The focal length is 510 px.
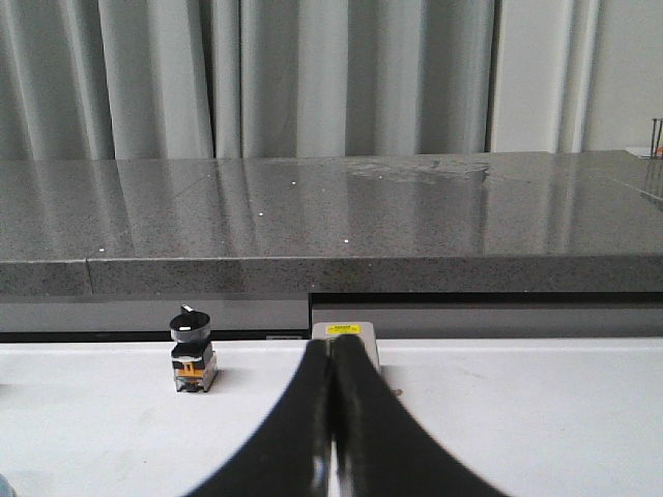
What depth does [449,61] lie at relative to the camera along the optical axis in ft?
3.543

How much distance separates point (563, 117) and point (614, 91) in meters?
0.110

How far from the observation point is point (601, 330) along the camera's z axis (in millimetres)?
534

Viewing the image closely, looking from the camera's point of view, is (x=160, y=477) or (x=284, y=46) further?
(x=284, y=46)

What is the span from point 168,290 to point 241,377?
122 millimetres

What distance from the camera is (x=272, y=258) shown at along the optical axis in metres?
0.515

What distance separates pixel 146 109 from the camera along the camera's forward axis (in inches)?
44.19

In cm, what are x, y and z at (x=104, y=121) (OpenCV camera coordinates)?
(-49.2, -25.2, 112.8)

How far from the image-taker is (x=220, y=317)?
548mm

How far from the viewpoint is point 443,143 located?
1.137 meters

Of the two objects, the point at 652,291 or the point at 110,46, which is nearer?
the point at 652,291

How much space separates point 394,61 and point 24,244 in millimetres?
799

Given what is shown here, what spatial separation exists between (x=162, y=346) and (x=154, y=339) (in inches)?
0.72

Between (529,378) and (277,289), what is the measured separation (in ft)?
0.836

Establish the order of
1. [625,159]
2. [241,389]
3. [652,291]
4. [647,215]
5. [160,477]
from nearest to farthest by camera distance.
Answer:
[160,477] → [241,389] → [652,291] → [647,215] → [625,159]

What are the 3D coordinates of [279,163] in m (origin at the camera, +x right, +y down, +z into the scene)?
(-0.102, -0.153, 1.063)

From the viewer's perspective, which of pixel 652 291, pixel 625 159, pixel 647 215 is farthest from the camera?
pixel 625 159

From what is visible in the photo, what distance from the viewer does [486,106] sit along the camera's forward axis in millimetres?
1097

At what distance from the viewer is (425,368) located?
493 mm

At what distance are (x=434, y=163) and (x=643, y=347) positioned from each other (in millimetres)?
561

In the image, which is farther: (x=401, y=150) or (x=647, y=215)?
(x=401, y=150)

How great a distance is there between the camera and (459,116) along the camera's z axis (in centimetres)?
110.9

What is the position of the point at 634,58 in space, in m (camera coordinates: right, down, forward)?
(0.614, -0.357, 1.031)
